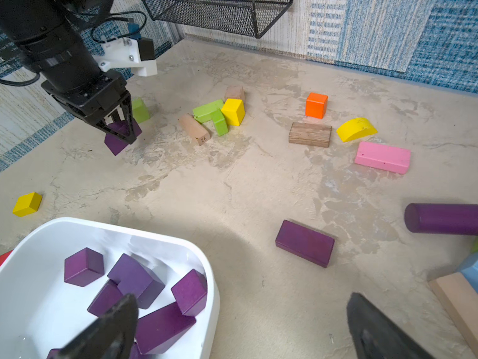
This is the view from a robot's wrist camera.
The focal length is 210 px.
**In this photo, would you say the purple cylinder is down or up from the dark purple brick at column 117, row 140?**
Down.

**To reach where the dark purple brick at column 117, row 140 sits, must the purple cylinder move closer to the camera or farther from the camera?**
Farther.

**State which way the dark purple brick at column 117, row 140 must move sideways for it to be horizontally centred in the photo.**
Right.

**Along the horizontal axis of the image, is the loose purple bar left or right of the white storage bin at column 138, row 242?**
Right.

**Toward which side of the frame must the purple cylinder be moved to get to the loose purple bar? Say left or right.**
Left.

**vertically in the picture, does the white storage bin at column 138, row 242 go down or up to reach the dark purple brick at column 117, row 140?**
Up.

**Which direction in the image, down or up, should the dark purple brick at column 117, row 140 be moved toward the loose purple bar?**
Down.

